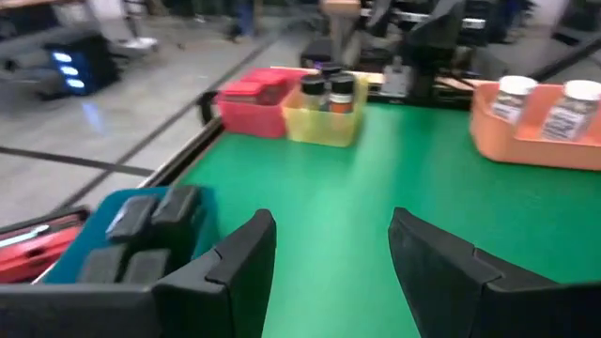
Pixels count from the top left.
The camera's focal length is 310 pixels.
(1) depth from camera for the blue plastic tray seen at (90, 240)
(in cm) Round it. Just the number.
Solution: 31
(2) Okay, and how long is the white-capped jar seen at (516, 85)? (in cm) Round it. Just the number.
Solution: 6
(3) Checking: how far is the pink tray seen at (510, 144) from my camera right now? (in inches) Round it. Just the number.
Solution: 18
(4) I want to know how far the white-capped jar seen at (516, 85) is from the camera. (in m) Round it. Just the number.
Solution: 0.44
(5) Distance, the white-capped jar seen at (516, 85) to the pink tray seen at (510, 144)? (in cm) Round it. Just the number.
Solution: 8
